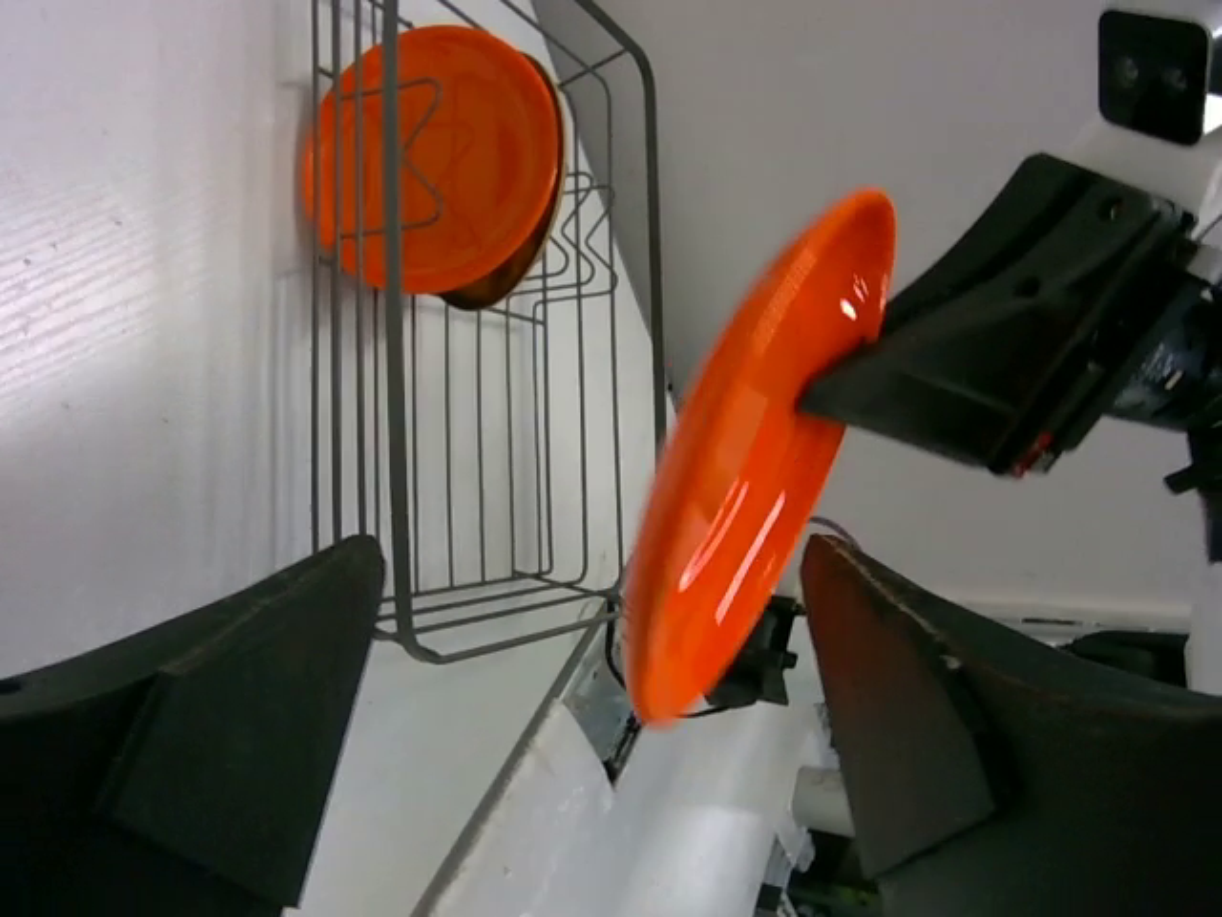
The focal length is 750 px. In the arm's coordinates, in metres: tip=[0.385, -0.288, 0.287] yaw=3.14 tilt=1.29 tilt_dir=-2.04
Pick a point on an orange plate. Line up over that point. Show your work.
Orange plate: at (745, 467)
Going straight down, the gripper lands at: (23, 566)
Gap right in the image ~ 0.090 m
Gap up in the image ~ 0.027 m
Image right, in the arm's axes = (cos(yaw), sin(yaw)) = (cos(3.14), sin(3.14)) = (-1.000, 0.002)
Image up, in the arm's axes = (-sin(yaw), cos(yaw)) = (-0.002, -1.000)
Move = gap right * image right + gap up * image up = 0.090 * (-1.000, 0.002) + 0.027 * (-0.002, -1.000) = (-0.090, -0.027) m
Target = tip + move = (0.385, -0.288) + (-0.090, -0.027) = (0.295, -0.315) m
Length of the move = sqrt((-0.090)**2 + (-0.027)**2) = 0.094 m
Lined up before the move (within 0.02 m)? 0.094 >= 0.02, so no
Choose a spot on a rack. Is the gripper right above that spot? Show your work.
Rack: at (485, 440)
Going straight down, the gripper lands at: (23, 566)
Gap right in the image ~ 0.271 m
Gap up in the image ~ 0.092 m
Image right, in the arm's axes = (cos(yaw), sin(yaw)) = (cos(3.14), sin(3.14)) = (-1.000, 0.002)
Image up, in the arm's axes = (-sin(yaw), cos(yaw)) = (-0.002, -1.000)
Move = gap right * image right + gap up * image up = 0.271 * (-1.000, 0.002) + 0.092 * (-0.002, -1.000) = (-0.271, -0.091) m
Target = tip + move = (0.385, -0.288) + (-0.271, -0.091) = (0.114, -0.379) m
Length of the move = sqrt((-0.271)**2 + (-0.091)**2) = 0.286 m
Lined up (within 0.02 m)? 0.286 >= 0.02, so no
